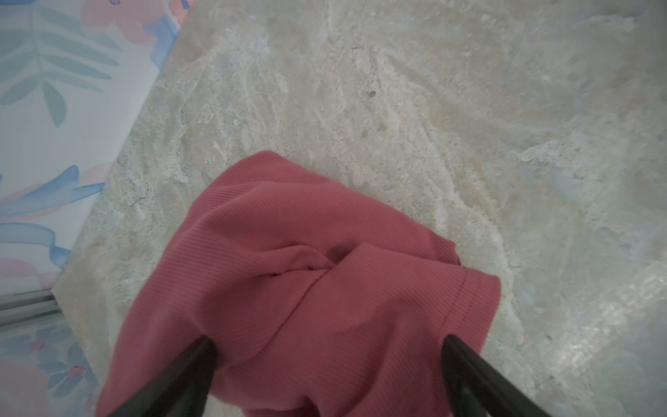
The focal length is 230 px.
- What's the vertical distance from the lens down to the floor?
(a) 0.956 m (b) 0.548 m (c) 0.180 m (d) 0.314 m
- c
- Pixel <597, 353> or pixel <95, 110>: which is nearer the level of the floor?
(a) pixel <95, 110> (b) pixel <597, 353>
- b
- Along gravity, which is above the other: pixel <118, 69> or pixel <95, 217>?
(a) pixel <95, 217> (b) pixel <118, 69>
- b
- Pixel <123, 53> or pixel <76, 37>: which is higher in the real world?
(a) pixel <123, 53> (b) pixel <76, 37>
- b
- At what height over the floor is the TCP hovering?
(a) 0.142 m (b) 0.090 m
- b
